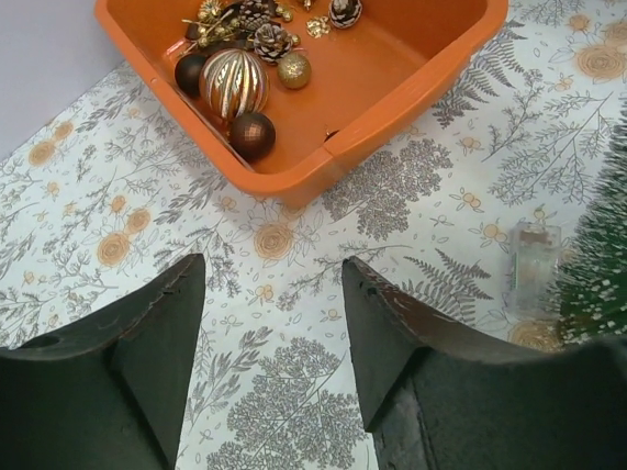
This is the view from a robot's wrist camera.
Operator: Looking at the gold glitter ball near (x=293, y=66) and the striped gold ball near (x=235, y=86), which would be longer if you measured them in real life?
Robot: striped gold ball
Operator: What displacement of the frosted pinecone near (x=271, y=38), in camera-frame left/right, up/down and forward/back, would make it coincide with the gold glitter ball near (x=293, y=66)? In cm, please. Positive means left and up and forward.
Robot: [-2.4, -3.9, -2.2]
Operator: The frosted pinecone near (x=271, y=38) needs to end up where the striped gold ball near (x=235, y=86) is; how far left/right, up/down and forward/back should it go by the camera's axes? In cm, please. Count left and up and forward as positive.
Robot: [+3.6, -6.9, -5.2]
